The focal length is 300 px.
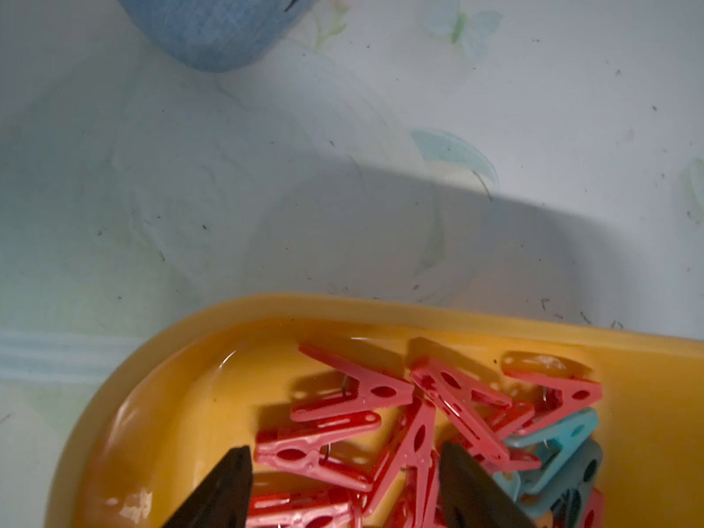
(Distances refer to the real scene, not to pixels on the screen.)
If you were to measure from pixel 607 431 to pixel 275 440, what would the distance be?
0.588 feet

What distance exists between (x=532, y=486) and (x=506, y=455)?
2.6cm

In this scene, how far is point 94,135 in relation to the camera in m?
0.12

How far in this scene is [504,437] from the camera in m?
0.15

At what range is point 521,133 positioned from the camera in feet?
0.55

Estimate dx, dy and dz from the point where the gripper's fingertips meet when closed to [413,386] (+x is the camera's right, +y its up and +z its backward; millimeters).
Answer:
(31, 2, -44)

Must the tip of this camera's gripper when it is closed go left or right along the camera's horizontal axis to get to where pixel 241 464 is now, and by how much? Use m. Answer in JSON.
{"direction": "left", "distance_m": 0.029}

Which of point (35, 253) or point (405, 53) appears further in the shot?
point (405, 53)

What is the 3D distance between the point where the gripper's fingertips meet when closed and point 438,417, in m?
0.07

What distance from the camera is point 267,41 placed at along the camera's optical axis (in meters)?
0.12

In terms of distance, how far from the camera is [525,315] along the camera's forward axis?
0.541ft

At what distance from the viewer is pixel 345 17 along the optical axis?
0.14 m

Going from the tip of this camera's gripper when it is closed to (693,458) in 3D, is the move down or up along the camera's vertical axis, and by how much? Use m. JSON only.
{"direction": "down", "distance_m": 0.025}

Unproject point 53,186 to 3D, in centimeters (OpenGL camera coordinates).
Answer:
(-11.7, 2.9, -11.5)

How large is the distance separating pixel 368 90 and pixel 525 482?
0.662 feet

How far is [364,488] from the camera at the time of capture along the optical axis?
0.428 feet

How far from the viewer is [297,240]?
13.7cm

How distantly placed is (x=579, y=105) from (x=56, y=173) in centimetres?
26.0

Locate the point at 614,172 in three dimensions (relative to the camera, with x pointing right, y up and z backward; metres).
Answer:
(0.157, 0.051, -0.184)

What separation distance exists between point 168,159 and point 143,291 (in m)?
0.05

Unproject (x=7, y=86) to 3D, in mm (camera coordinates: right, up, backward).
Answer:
(-131, 63, -113)

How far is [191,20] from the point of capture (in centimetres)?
10.2

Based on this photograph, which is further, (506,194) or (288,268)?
(506,194)

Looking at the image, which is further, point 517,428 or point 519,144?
point 519,144

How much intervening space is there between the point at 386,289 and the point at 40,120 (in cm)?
15.5
